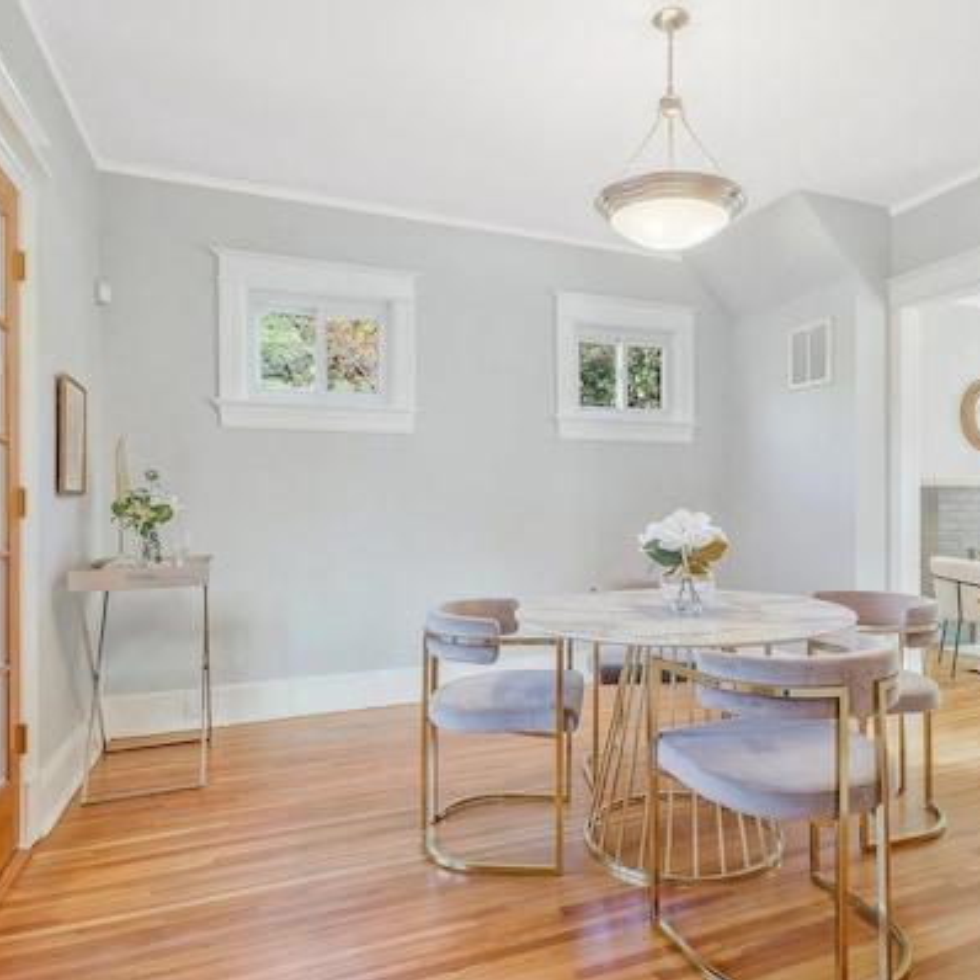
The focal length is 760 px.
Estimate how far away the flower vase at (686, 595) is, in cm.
245.1
